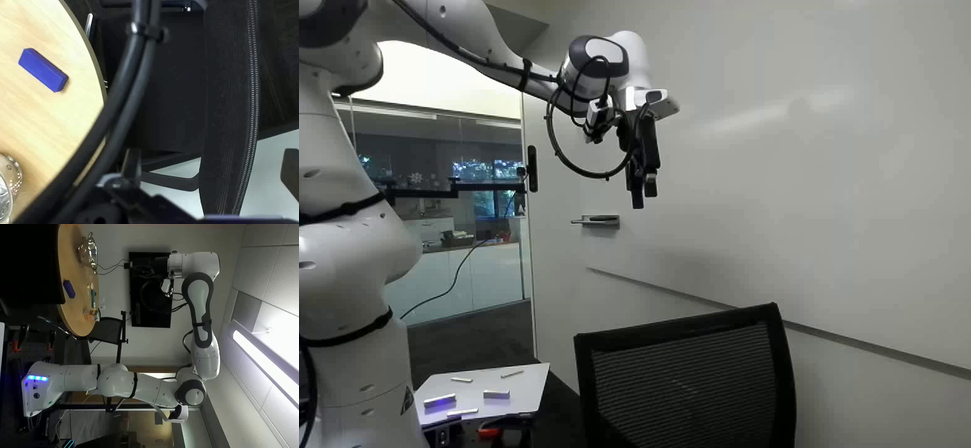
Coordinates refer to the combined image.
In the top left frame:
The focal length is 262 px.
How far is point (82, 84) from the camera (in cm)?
68.8
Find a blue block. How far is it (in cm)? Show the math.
Pixel: (42, 69)
Opposite edges: (22, 52), (64, 86)
Apparent size = sqrt((64 - 22)^2 + (86 - 52)^2) = 54 px
Actual size: about 13.1 cm
Depth = focal length * actual size / apparent size = 262 * 13.1 / 54 = 63.6 cm
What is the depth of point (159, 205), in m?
0.094
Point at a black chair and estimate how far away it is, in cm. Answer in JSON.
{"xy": [183, 89], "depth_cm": 88.6}
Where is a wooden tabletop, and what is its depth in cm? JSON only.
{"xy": [37, 117], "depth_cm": 75.3}
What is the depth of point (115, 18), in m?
0.862
